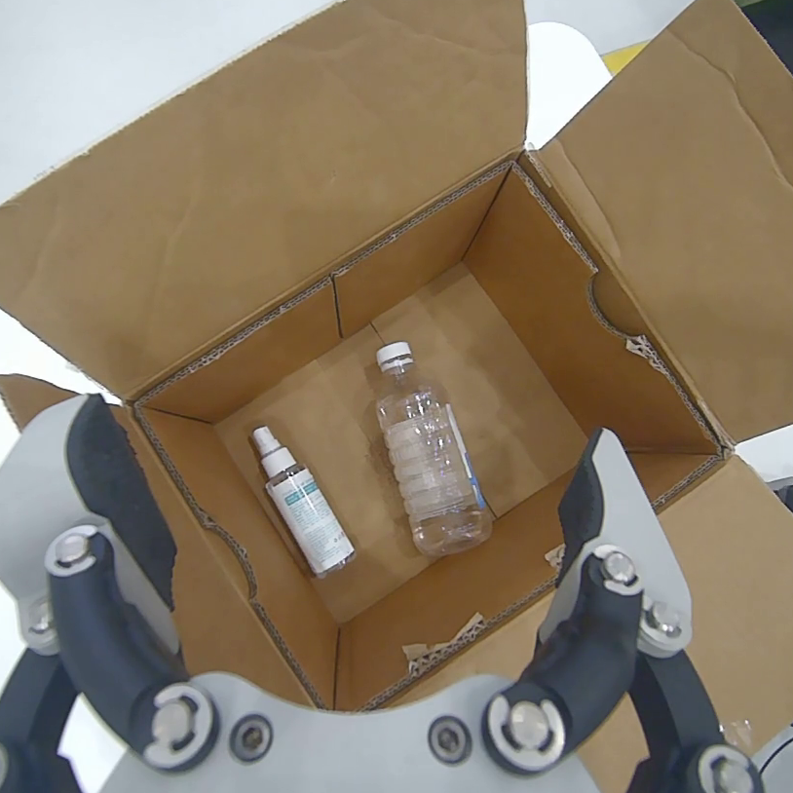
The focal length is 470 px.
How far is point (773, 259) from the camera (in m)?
0.236
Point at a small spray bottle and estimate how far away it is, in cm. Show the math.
Location: (303, 501)
Edges: (257, 428), (338, 569)
Span in pixels = √((338 - 257)² + (569 - 428)²) = 163 px
Physical span ≈ 13.8 cm
Distance from the camera = focal length × physical span / span in pixels = 470 × 13.8 / 163 = 39.8 cm
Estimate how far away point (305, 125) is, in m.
0.221
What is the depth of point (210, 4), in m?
1.147
